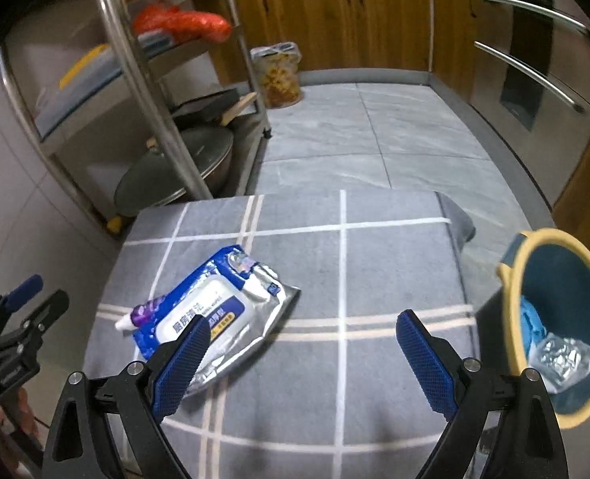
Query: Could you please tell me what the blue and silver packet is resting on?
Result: The blue and silver packet is resting on the grey checked cloth.
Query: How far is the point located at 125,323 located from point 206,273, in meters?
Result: 0.141
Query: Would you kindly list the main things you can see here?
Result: Packet, purple and white item, checked cloth, metal rack, pan, bin, cabinets, gripper fingers.
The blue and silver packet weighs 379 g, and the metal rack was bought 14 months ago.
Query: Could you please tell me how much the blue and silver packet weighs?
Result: The blue and silver packet weighs 379 g.
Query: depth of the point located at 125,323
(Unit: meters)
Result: 0.244
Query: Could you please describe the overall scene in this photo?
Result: The photo looks down at a surface covered with a grey checked cloth in what appears to be a kitchen, with dark gripper fingers with blue pads in the foreground. A blue and silver packet lies on the cloth beside a small purple and white item. Around it are a metal rack holding cookware, a bin with a yellowish rim, and a tiled floor leading to wooden cabinets.
